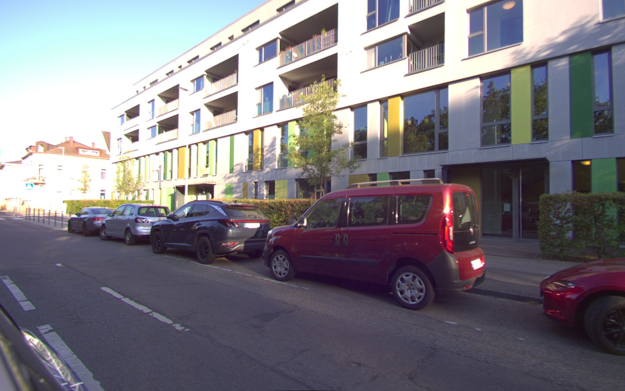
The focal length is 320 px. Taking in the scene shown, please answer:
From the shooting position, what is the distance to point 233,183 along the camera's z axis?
2516 centimetres

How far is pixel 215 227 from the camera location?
8023 millimetres

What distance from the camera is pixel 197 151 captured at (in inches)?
1141

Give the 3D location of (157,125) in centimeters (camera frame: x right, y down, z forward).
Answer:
(-1613, -715, 3481)

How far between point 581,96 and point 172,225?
14.4 m

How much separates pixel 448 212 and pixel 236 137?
22290 millimetres

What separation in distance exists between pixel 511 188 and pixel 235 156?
1417 inches

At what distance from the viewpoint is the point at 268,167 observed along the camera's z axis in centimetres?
2241

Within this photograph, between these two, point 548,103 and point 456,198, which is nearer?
point 456,198

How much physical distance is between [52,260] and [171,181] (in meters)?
25.7

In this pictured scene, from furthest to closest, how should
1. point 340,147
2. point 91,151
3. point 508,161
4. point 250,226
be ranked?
point 91,151 → point 340,147 → point 508,161 → point 250,226

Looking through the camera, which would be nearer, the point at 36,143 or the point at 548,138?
the point at 548,138

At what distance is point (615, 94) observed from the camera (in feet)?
35.8

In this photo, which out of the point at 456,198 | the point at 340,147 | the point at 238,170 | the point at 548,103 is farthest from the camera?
the point at 238,170

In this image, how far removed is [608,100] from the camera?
11106 millimetres

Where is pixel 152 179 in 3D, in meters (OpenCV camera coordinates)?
(-16.70, -1.60, 34.92)

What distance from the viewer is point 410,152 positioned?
15584 mm

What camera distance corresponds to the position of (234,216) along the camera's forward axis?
8.19 metres

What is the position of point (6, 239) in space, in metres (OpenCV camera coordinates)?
(-11.62, 1.68, 12.55)

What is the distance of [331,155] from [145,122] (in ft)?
95.5

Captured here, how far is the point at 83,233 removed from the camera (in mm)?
15336

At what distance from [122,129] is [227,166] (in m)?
23.4

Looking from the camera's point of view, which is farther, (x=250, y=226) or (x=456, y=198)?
(x=250, y=226)
